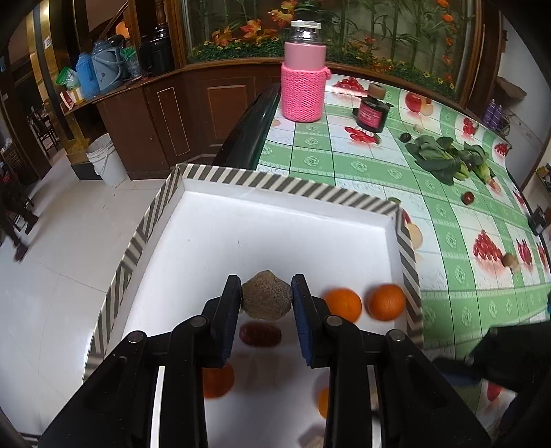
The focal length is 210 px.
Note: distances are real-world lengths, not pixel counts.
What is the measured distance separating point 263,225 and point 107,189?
174.8cm

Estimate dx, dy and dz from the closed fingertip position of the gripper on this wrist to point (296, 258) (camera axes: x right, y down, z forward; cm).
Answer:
(2.7, -0.7, 4.7)

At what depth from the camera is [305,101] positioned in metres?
0.31

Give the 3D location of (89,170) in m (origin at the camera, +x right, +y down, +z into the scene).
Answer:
(-1.561, -0.491, 1.360)

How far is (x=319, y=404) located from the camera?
0.10 metres

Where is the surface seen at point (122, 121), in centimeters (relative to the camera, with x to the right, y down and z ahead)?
(-90.0, -65.8, 99.0)

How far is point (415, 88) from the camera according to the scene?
0.77 metres

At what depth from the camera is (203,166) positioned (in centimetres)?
18.4

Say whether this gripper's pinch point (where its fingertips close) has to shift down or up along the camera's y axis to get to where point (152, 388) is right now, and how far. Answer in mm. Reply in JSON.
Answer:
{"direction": "down", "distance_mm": 25}

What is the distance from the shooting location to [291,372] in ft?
0.41

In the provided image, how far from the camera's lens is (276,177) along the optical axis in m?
0.18

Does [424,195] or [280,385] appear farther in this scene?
[424,195]

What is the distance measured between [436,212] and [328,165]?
6.64 inches

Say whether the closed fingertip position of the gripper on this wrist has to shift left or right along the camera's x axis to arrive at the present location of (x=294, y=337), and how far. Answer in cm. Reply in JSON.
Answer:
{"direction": "right", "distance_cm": 2.1}

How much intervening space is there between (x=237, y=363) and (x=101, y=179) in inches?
78.74

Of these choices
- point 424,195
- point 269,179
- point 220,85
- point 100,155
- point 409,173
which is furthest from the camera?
point 100,155

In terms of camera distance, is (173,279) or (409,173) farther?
(409,173)

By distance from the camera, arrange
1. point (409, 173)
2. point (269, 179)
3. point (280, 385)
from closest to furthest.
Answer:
point (280, 385)
point (269, 179)
point (409, 173)

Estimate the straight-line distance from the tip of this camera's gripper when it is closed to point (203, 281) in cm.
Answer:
5.8

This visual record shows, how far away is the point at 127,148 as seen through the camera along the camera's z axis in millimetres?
1169

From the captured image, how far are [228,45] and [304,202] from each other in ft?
3.83

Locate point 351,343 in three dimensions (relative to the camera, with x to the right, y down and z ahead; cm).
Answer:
(3.1, 4.3, 6.4)

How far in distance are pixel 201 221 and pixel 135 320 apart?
0.11 m

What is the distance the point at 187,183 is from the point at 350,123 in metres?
0.33

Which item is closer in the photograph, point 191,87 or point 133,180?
point 191,87

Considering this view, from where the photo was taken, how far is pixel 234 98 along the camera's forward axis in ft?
3.48

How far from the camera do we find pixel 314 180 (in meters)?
0.25
